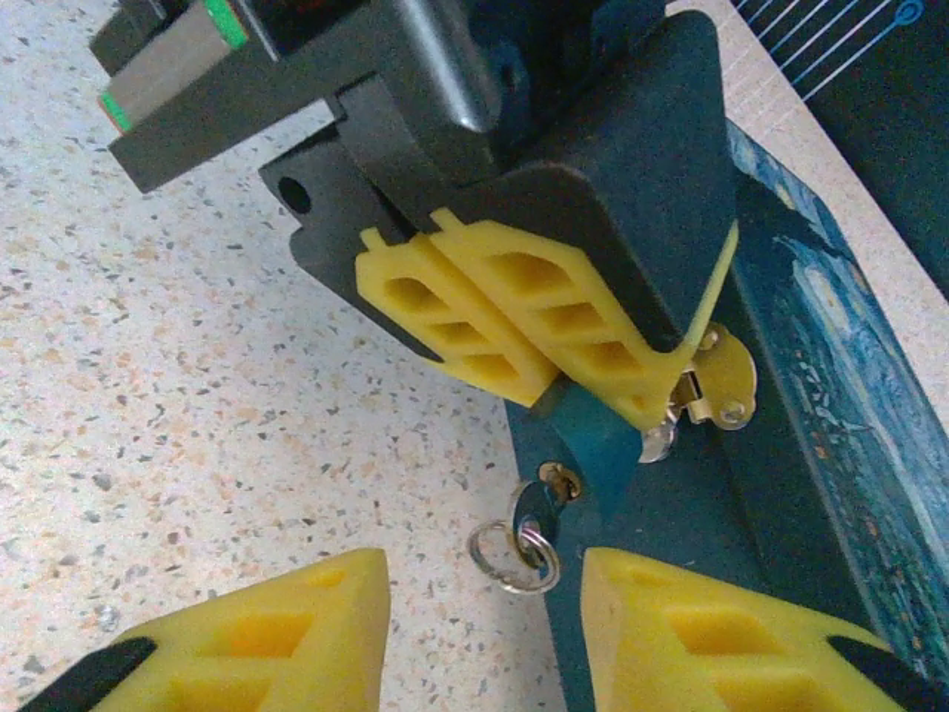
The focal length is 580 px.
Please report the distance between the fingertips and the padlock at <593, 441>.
0.030 meters.

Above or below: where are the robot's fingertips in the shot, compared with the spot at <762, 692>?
Above.

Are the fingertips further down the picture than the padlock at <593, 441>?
Yes.

